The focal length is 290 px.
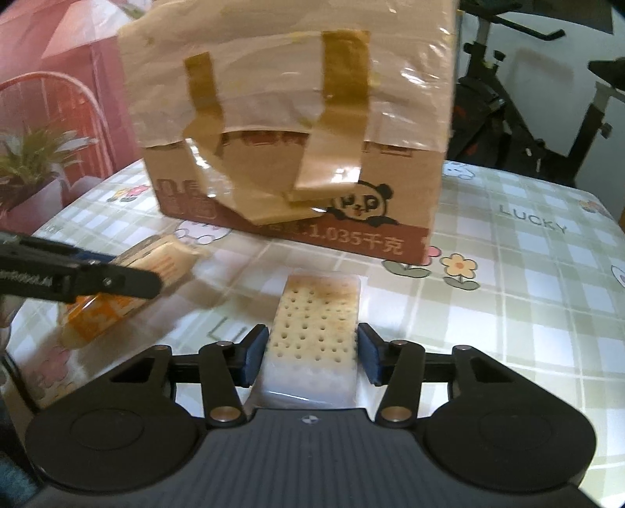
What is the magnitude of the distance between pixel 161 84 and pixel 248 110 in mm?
92

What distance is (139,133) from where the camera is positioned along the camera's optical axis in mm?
238

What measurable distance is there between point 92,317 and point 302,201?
0.509 feet

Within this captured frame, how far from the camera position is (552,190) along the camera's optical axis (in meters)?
0.31

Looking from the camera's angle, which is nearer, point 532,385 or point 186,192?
point 532,385

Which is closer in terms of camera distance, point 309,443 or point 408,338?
point 309,443

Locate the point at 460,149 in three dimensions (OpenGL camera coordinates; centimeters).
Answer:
(69.8, 49.9, -114.9)

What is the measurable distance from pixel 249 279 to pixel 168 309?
0.07 metres

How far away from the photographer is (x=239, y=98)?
7.00 inches

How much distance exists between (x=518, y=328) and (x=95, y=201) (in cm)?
58.3

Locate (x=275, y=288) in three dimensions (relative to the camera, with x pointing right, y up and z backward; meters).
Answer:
(-0.025, -0.022, -0.211)

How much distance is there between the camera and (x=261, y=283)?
21.7cm

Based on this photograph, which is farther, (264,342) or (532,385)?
(264,342)

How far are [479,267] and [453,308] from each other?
0.180 ft

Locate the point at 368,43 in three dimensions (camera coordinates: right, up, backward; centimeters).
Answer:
(3.3, 11.8, -12.7)

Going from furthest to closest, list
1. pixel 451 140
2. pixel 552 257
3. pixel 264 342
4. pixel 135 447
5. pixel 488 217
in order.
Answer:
pixel 451 140 > pixel 488 217 > pixel 552 257 > pixel 264 342 > pixel 135 447

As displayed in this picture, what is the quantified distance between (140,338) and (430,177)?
8.96 inches

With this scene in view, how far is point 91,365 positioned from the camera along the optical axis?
16.2 centimetres

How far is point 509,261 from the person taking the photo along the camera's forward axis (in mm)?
207

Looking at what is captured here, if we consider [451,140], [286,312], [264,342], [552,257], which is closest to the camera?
[264,342]

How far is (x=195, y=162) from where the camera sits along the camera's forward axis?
0.535ft

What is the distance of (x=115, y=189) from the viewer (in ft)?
1.38

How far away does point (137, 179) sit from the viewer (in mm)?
441
